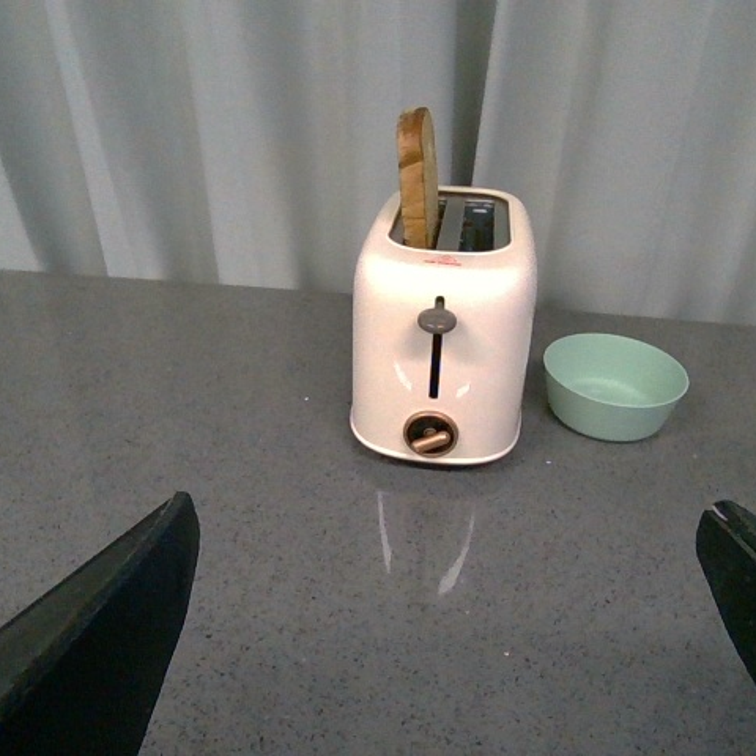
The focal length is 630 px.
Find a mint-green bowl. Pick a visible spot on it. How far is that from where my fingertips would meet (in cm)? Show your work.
Where the fingertips would meet: at (441, 519), depth: about 10.2 cm
Mint-green bowl: at (615, 386), depth: about 58.9 cm
Forward = object depth - fingertip depth = 58.9 - 10.2 = 48.7 cm
Right of the fingertips: about 20.5 cm
Down from the fingertips: about -2.2 cm
Straight-line distance = sqrt(forward^2 + right^2 + down^2) = sqrt(48.7^2 + 20.5^2 + (-2.2)^2) = 52.9 cm
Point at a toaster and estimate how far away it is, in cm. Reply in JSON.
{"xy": [443, 340], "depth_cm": 41.1}
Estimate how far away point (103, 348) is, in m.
0.650
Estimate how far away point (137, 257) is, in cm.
77.8
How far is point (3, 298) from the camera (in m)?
0.757
